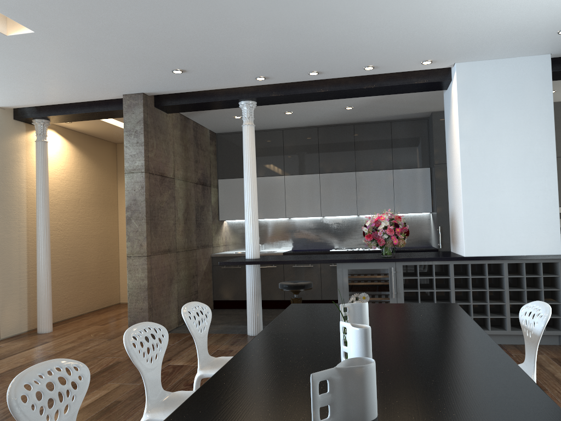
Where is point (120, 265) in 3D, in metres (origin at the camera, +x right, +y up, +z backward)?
(-2.98, -1.03, -9.06)

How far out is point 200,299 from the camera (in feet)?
24.5

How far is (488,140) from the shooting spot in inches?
201

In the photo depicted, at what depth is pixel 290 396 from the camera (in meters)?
1.67

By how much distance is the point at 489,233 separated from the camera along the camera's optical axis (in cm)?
507

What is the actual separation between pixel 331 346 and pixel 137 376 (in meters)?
2.73

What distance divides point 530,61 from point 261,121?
3.92 metres

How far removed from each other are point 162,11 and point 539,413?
140 inches

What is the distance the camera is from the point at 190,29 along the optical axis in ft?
13.4

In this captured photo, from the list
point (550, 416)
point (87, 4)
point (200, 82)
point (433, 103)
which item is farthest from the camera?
point (433, 103)

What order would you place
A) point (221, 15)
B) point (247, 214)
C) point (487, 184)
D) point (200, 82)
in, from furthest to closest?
point (247, 214) > point (200, 82) > point (487, 184) > point (221, 15)

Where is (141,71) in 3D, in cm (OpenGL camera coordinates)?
(-146, 146, -510)

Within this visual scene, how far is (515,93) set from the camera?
5.06 m

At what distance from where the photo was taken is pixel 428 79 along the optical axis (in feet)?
18.1

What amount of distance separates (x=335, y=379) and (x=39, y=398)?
135 inches

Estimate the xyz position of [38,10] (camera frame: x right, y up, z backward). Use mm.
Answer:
(-1813, 1498, -3633)

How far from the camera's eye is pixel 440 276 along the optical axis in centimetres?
525

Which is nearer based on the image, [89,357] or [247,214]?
[89,357]

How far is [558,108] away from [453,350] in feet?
20.4

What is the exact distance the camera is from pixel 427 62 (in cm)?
512

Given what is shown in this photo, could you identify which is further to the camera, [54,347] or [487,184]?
[54,347]

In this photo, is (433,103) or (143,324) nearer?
(143,324)

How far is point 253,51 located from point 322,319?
2.78 metres
